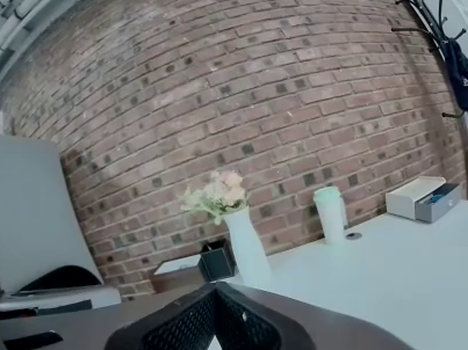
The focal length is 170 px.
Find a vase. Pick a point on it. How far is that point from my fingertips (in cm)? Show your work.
Where the fingertips would meet: at (202, 281), depth ≈ 10.7 cm
Vase: at (247, 248), depth ≈ 47.6 cm
Ahead = object depth − fingertip depth = 47.6 − 10.7 = 36.9 cm
Right of the fingertips ≈ 10.2 cm
Down from the fingertips ≈ 8.5 cm
Total distance = √(ahead² + right² + down²) = √(36.9² + 10.2² + 8.5²) = 39.2 cm
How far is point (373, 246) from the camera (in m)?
0.419
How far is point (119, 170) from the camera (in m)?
0.669
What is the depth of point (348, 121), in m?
0.547
